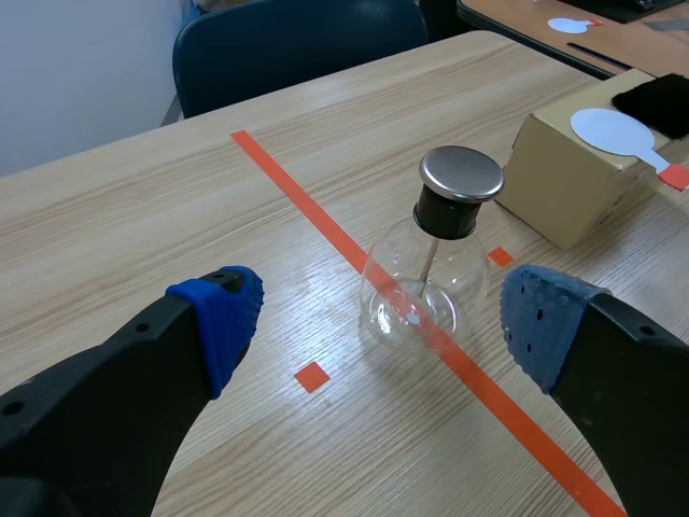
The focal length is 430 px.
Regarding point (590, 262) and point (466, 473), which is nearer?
point (466, 473)

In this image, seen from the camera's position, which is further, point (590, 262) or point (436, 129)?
point (436, 129)

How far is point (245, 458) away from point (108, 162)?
1.413 ft

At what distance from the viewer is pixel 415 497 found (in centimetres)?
28.4

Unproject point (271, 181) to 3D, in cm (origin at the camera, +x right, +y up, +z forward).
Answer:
(-9.3, 10.6, 51.9)

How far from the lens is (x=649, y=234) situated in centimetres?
48.8

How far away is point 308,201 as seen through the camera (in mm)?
494

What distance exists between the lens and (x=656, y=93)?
383 mm

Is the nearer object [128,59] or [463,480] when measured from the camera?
[463,480]

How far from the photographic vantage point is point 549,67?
81.3cm

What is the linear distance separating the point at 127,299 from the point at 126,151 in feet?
0.866

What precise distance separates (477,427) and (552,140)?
25.4 centimetres

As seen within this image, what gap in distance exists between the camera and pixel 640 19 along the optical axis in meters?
0.969

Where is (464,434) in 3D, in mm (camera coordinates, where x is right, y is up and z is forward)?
(87, -125, 315)

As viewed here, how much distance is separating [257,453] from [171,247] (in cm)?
23.7

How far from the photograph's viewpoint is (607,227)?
0.492m

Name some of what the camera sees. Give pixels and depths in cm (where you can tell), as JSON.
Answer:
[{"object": "metal cap", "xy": [462, 172]}, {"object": "brown cardboard box", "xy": [560, 190], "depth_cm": 38.8}]

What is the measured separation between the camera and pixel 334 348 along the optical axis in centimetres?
36.1
